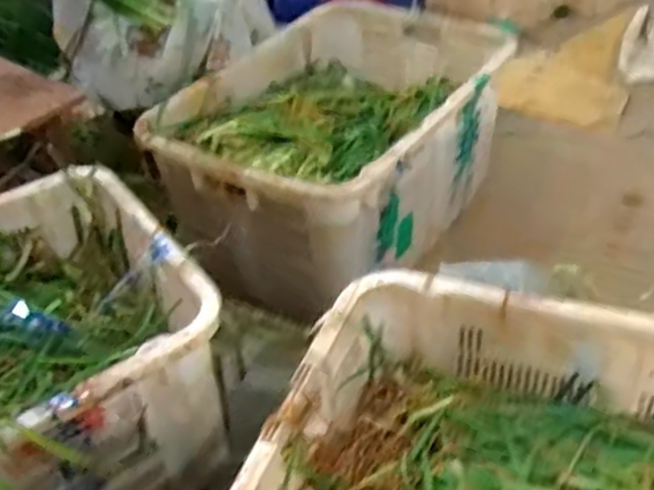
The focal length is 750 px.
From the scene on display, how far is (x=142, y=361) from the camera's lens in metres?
0.923

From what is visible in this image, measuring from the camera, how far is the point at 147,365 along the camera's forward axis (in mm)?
926

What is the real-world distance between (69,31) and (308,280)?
0.941 metres

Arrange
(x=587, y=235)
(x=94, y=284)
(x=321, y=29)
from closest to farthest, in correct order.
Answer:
(x=94, y=284) < (x=587, y=235) < (x=321, y=29)

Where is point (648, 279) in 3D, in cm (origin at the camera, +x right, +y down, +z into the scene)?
(64.4, 6.9, 149.3)

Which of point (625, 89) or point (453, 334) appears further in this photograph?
point (625, 89)

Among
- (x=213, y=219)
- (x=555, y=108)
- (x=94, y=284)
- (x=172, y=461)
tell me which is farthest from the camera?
(x=555, y=108)

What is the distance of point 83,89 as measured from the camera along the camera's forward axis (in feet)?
6.144

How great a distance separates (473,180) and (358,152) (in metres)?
0.418

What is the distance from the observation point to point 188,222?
1525 mm

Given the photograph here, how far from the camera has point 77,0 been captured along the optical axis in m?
1.827

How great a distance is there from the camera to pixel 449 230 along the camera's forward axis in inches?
63.04

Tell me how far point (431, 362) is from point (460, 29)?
89.1 centimetres

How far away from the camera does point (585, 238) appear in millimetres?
1588

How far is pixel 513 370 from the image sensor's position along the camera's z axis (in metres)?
0.948

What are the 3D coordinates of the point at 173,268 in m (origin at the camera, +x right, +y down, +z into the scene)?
(-0.218, 0.034, 1.072)

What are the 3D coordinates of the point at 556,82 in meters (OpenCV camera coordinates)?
(0.654, -0.462, 2.127)

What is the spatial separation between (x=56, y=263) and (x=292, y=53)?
754 mm

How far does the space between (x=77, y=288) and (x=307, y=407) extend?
60.3 centimetres

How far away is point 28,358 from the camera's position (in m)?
1.022

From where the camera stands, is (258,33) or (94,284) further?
(258,33)

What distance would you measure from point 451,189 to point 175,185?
56.2 cm

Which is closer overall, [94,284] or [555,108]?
[94,284]
